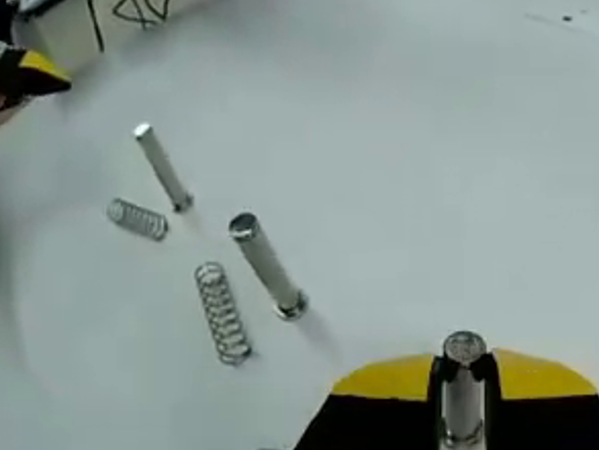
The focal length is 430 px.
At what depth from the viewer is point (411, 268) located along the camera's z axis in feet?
0.656

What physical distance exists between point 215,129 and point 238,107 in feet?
0.098

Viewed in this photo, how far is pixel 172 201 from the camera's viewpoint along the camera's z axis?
0.891ft

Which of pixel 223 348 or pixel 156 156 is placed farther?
pixel 156 156

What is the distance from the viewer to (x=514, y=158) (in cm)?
22.6

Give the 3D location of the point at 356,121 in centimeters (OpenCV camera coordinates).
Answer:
(3.8, -7.0, 28.9)

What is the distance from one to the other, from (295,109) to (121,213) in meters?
0.149

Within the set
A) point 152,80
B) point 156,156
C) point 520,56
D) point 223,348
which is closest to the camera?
point 223,348

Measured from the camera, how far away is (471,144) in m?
0.243

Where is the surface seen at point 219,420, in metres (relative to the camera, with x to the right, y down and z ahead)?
(-0.041, 0.085, 0.177)

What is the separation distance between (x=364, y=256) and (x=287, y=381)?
7.3 centimetres

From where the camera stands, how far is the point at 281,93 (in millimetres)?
343

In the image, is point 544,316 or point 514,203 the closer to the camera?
point 544,316

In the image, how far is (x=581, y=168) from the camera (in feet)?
0.673

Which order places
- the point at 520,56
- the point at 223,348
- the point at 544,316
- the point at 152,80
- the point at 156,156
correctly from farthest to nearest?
the point at 152,80 > the point at 520,56 > the point at 156,156 > the point at 223,348 > the point at 544,316

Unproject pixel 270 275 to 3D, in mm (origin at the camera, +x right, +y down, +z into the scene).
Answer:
(-13, 21, 182)

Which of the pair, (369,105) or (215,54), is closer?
(369,105)

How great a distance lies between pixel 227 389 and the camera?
186 mm

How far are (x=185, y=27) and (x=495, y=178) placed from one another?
481 millimetres

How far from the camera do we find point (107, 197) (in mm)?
311

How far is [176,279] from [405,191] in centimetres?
13.9

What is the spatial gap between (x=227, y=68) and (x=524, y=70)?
27.4 centimetres

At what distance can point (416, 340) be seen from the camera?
0.577ft
